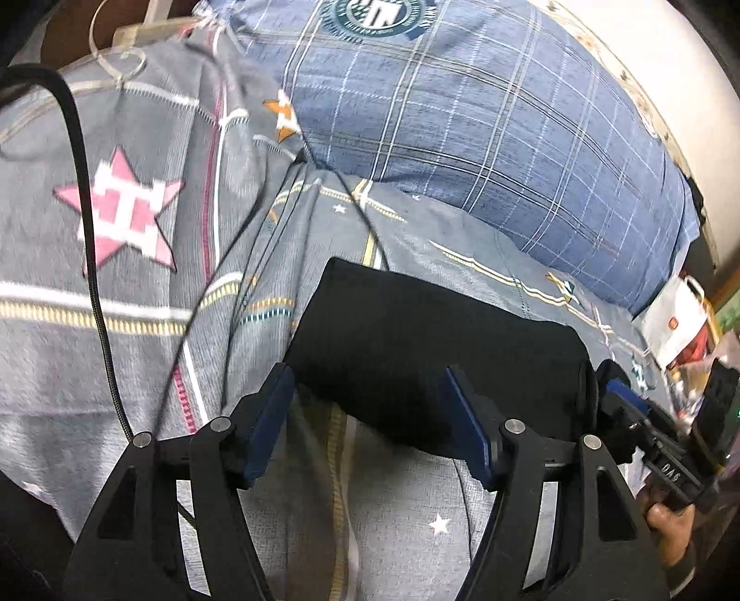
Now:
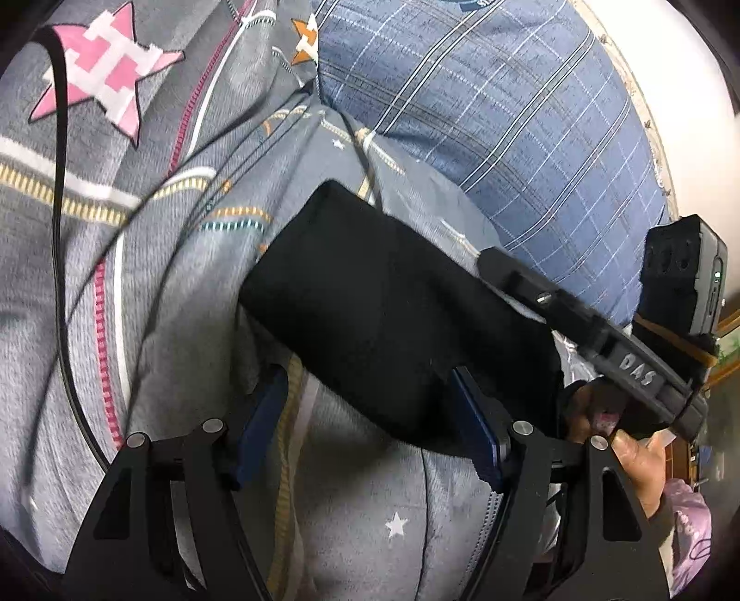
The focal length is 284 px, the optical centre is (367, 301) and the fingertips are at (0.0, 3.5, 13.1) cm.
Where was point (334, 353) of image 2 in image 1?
[361, 395]
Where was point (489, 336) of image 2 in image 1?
[510, 348]
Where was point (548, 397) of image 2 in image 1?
[580, 397]
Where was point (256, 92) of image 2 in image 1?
[254, 189]
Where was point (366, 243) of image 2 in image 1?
[373, 303]
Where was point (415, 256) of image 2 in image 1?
[420, 299]
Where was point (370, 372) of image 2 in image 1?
[393, 405]
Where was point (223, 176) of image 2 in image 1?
[249, 274]
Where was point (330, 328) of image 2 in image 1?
[356, 379]
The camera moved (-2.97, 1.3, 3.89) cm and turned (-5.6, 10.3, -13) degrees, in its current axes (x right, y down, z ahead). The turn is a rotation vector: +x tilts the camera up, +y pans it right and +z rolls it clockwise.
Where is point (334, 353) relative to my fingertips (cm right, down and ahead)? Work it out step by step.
Match in image 1: (361, 395)
Lens distortion: small
Without the rotation = (361, 395) rotated by (5.6, -10.3, 13) degrees = (292, 358)
Disparity in x = 292 - 334 = -42 px
Pixels from centre = 292 - 367 = -75 px
Depth = (focal length · move right - pixels from centre · move ahead) / disparity = (284 · (-2.97) - (-75) · 3.89) / (-42) = (-843.48 - (-291.75)) / (-42) = -551.73 / (-42) = 13.1 cm
Right of the camera = (x - centre x) · depth / focal length = (334 - 367) · 13.1 / 284 = -1.5 cm
Down from the camera = (y - centre y) · depth / focal length = (353 - 301) · 13.1 / 284 = 2.4 cm
Offset = (right, down, depth) - fingertips = (-1.5, 2.4, 13.1) - (0.0, 3.5, 13.1) = (-1.5, -1.1, 0.0) cm
Between the fingers? yes
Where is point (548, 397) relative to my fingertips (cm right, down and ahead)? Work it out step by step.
Match in image 1: (580, 397)
Lens distortion: large, but it mostly cancels out here
Without the rotation = (580, 397) rotated by (5.6, -10.3, 13) degrees = (485, 393)
Disparity in x = 485 - 548 = -63 px
Pixels from centre = 485 - 367 = 118 px
Depth = (focal length · move right - pixels from centre · move ahead) / disparity = (284 · (-2.97) - 118 · 3.89) / (-63) = (-843.48 - 459.02) / (-63) = -1302.5 / (-63) = 20.7 cm
Right of the camera ≈ 16.3 cm
Down from the camera ≈ 8.7 cm
Offset = (right, down, depth) - fingertips = (16.3, 8.7, 20.7) - (0.0, 3.5, 13.1) = (16.3, 5.2, 7.6) cm
Between the fingers? no
